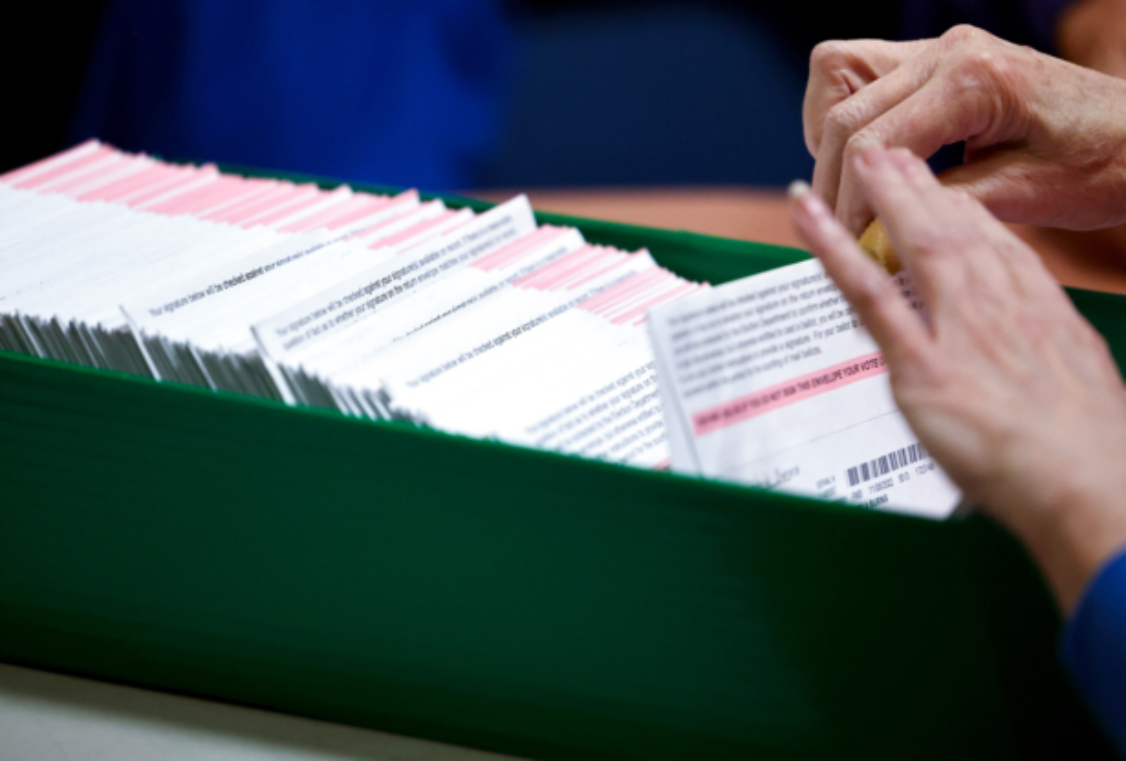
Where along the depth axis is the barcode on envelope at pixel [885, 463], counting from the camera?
22.0 inches
